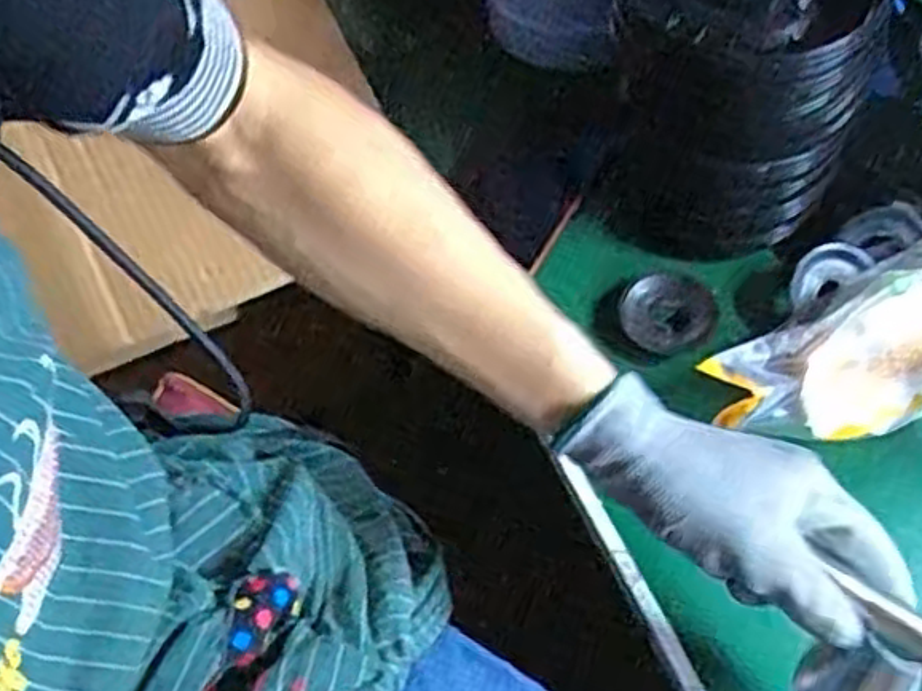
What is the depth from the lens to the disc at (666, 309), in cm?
60.9
